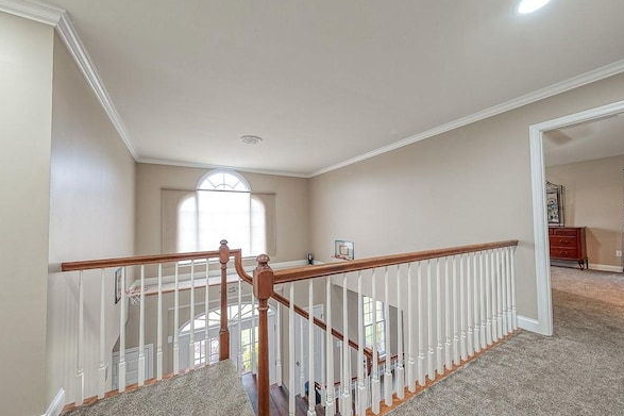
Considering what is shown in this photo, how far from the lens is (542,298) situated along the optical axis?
2.40 meters

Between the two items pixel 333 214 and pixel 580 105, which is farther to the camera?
pixel 333 214

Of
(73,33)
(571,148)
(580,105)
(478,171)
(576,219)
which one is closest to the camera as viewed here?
(73,33)

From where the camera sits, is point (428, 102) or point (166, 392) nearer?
point (166, 392)

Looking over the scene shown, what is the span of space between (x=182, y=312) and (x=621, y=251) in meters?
8.37

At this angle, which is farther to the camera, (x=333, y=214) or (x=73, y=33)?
(x=333, y=214)

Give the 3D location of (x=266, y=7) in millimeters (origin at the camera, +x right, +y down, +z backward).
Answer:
(-257, -1102, -1414)

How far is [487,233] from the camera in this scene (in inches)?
112

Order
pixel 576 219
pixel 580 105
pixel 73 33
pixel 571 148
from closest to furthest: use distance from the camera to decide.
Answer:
pixel 73 33, pixel 580 105, pixel 571 148, pixel 576 219

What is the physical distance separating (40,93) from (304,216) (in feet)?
16.1

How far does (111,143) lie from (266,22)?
2.25m

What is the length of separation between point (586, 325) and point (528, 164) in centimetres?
173

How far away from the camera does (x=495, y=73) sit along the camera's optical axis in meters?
2.15

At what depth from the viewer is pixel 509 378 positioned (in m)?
1.81

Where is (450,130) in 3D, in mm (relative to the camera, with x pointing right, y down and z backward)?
(1696, -954, -3209)

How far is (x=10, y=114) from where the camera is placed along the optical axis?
1.28 m

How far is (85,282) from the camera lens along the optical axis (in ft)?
6.06

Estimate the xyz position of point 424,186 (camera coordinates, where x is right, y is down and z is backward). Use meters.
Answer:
(1.52, -0.28, -3.51)

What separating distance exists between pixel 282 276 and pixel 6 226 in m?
1.43

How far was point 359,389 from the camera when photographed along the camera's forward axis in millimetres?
1442

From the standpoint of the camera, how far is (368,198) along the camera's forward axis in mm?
4446

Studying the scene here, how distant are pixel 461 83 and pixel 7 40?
3.07 metres

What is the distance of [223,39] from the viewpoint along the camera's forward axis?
64.5 inches
